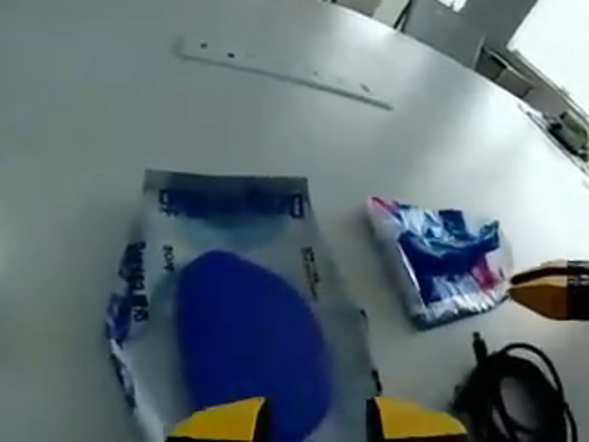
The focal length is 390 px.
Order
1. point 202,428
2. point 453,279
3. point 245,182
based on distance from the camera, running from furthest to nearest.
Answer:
point 453,279 → point 245,182 → point 202,428

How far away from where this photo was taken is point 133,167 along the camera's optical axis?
9.07 inches

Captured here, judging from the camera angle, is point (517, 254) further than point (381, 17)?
No

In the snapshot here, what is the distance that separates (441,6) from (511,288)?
4.901ft

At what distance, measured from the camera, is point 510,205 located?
45.5 cm

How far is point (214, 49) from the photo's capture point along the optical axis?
401 millimetres

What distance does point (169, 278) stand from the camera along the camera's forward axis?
181 mm

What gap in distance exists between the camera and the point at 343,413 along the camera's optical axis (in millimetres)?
168

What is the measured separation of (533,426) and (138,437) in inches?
9.97

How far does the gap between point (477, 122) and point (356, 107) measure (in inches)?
14.61

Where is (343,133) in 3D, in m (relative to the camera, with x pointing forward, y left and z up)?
(0.379, -0.049, 0.089)

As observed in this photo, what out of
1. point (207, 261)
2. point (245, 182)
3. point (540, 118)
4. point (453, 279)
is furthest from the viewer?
point (540, 118)

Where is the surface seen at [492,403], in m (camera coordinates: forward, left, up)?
(0.198, -0.123, -0.114)

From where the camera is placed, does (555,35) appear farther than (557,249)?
Yes

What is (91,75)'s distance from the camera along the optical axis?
10.99 inches

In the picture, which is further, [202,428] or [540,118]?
[540,118]

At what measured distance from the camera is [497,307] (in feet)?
0.94

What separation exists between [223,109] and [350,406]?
0.25 m

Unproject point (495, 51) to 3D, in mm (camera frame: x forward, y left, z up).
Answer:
(2385, -1481, 1291)

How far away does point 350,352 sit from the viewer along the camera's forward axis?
0.19 meters

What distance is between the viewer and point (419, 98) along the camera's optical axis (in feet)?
1.94

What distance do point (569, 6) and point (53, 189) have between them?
3.08m

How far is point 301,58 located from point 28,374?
47.4 centimetres
